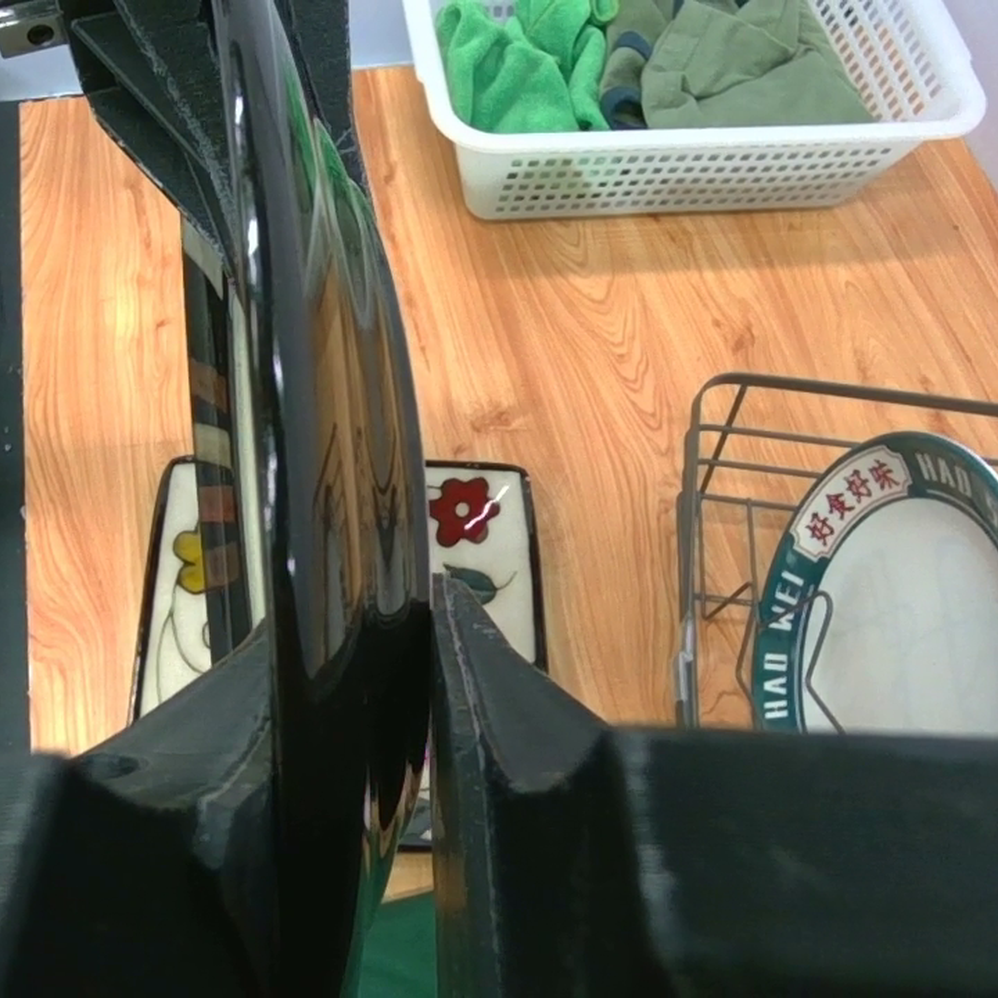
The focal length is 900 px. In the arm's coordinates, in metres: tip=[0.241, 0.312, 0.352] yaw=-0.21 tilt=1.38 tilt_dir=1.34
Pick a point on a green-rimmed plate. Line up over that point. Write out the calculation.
Green-rimmed plate: pixel (903, 646)
Spot straight below the gripper: (373, 598)
Error right in the picture ≈ 0.255 m
Error up in the picture ≈ 0.074 m (measured parallel to the ground, though from here the point appears below the landing spot)
Picture right, in the arm's axes = (cos(yaw), sin(yaw)) = (cos(-0.21), sin(-0.21)) = (0.978, -0.208)
Picture up, in the arm's axes = (-sin(yaw), cos(yaw)) = (0.208, 0.978)
Move = error right × picture right + error up × picture up = 0.255 × (0.978, -0.208) + 0.074 × (0.208, 0.978) = (0.265, 0.019) m
New position = tip + move = (0.241, 0.312) + (0.265, 0.019) = (0.506, 0.331) m
Distance to move = √(0.265² + 0.019²) = 0.266 m
Already lined up (within 0.02 m)? 0.266 ≥ 0.02, so no
